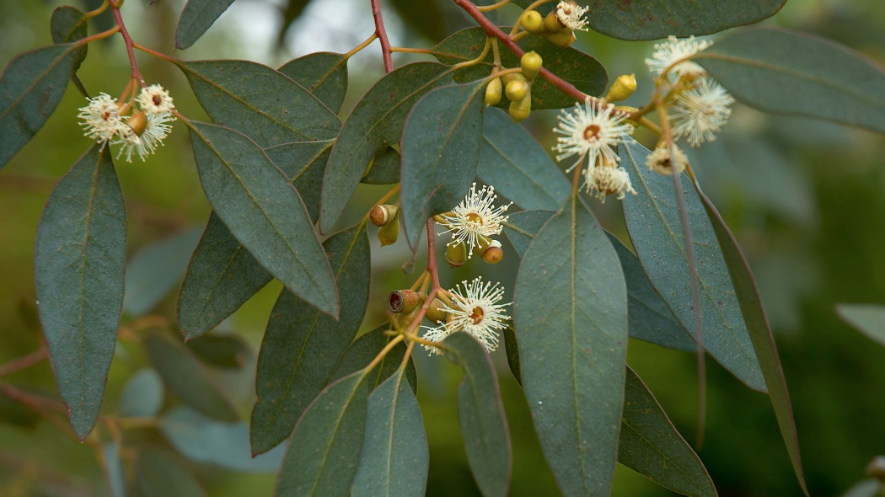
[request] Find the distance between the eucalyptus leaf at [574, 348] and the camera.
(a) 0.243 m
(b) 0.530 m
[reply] (a) 0.243 m
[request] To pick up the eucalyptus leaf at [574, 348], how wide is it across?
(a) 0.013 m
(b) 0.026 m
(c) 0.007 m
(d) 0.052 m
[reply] (b) 0.026 m
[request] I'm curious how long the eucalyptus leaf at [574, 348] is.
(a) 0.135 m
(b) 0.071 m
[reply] (b) 0.071 m
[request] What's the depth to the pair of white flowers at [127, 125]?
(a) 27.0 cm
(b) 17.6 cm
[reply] (a) 27.0 cm
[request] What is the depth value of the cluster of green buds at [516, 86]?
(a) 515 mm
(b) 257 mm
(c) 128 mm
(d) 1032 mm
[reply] (b) 257 mm
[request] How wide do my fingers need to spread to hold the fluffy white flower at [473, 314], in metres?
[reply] 0.020 m
